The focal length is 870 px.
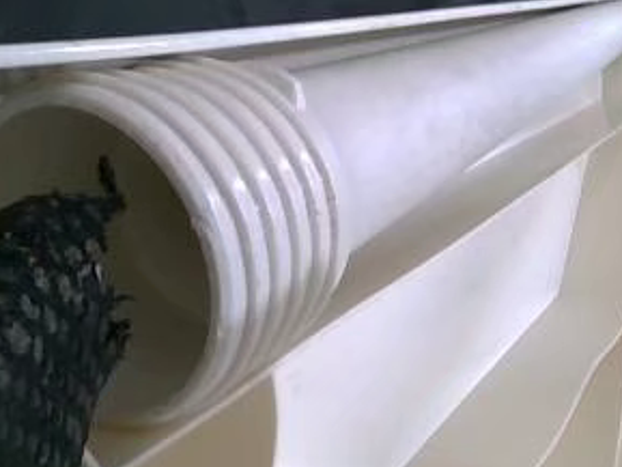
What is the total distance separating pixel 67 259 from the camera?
0.264 ft

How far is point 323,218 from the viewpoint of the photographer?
0.353 feet

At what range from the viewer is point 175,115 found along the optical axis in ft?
0.309

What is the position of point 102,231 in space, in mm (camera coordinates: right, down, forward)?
(-21, 0, 88)

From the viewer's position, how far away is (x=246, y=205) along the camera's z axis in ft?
0.311

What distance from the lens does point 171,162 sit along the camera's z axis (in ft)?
0.300

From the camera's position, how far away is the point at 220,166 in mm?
94

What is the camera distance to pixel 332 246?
11.0 centimetres

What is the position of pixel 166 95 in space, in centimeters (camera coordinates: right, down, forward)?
(-1.6, -1.5, 9.6)

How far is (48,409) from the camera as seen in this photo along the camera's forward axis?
73 mm
